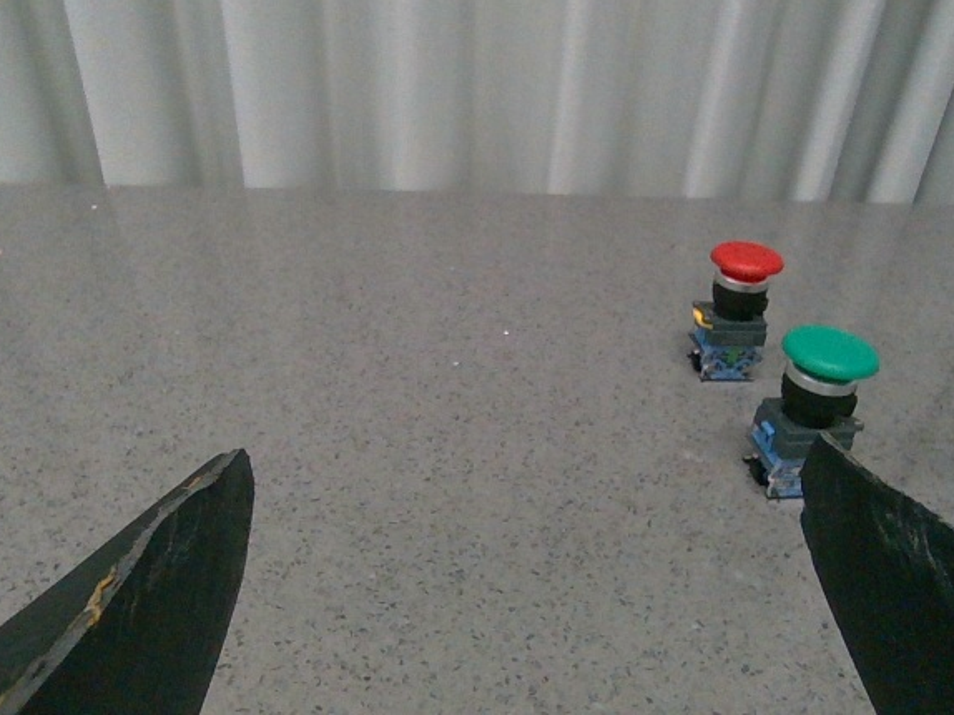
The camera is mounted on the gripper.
For the green button seen at [826, 353], the width is 4 cm.
Between the green button seen at [826, 353] and the red-capped button seen at [748, 261], the lens is nearest to the green button.
